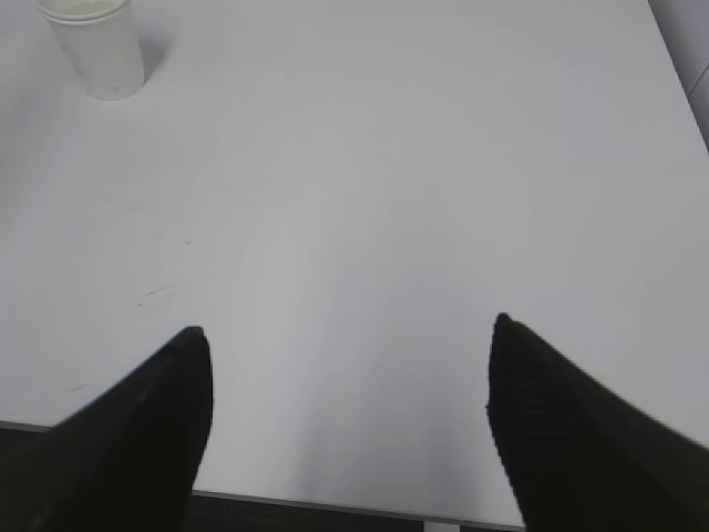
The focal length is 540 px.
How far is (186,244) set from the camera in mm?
398

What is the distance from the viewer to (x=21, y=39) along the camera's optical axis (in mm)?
514

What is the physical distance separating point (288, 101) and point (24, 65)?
23.9 centimetres

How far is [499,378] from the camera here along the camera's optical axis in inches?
4.46

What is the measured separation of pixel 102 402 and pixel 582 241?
15.93 inches

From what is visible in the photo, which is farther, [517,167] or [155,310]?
[517,167]

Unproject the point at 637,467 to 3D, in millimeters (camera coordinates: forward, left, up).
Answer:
(68, -35, -28)

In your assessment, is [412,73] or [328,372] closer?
[328,372]

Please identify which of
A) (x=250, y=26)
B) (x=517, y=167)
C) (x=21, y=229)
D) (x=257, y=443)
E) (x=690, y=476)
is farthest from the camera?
(x=250, y=26)

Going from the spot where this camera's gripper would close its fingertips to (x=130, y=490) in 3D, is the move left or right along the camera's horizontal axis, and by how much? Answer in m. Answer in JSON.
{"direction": "left", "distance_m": 0.031}

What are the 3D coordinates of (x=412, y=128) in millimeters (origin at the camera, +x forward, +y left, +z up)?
(487, -50, 106)

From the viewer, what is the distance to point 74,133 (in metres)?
0.45

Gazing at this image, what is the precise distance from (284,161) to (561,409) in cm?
38.9

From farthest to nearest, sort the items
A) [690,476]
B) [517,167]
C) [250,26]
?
[250,26] → [517,167] → [690,476]

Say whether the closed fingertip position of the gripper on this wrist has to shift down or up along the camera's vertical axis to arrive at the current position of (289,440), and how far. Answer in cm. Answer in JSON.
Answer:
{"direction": "down", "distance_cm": 9.0}

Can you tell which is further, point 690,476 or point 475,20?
point 475,20

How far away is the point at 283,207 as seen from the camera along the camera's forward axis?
0.42 m

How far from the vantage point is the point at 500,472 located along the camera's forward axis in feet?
1.06

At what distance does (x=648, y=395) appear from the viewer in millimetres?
358

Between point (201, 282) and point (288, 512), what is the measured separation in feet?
0.53

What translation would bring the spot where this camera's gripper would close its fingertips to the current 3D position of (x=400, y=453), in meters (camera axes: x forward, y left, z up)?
(0.204, -0.027, -0.098)

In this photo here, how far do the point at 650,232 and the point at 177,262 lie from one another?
14.42 inches

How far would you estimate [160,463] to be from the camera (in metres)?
0.09

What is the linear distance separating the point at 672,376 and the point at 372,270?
0.701ft

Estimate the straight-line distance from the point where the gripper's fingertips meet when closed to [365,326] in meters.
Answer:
0.25

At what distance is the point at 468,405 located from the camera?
34.5 centimetres

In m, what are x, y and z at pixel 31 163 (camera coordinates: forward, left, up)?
(0.429, 0.255, 0.065)
